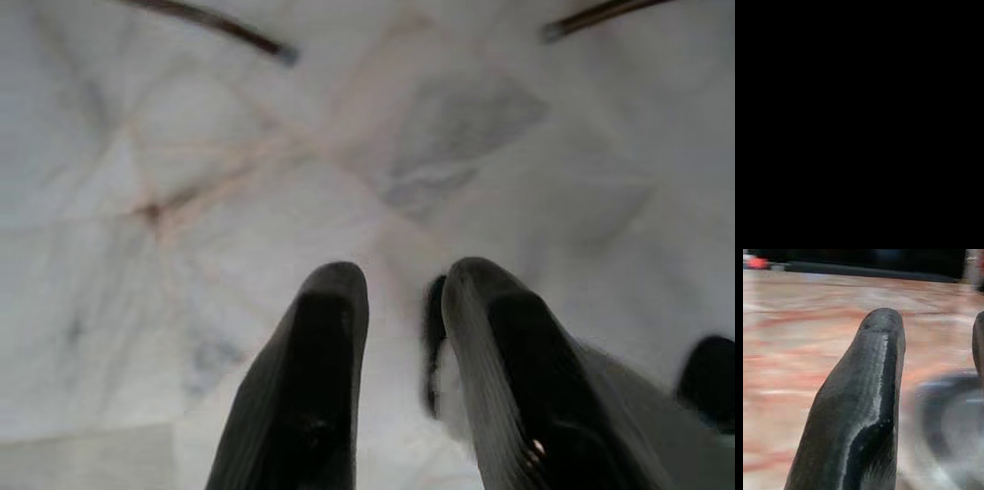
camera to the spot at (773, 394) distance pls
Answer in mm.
Approximately 301 millimetres.

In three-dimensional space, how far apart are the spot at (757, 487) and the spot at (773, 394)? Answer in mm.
113 millimetres

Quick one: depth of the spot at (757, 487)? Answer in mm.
It's 200 millimetres away.

